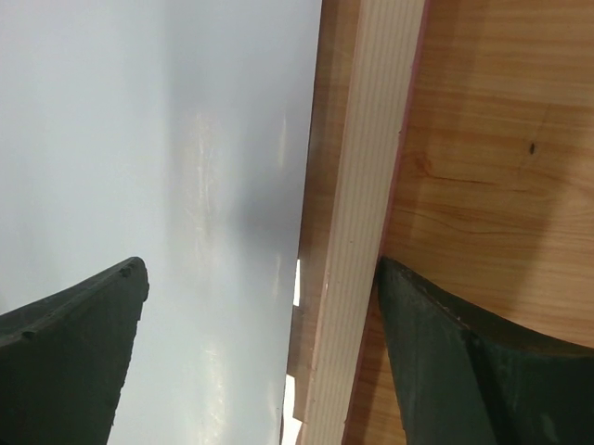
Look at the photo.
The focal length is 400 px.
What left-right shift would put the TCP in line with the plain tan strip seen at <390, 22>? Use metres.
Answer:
0.041m to the right
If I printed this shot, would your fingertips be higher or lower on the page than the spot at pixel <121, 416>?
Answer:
higher
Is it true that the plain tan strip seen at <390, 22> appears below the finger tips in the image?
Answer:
no
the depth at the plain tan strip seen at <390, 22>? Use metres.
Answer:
0.118m
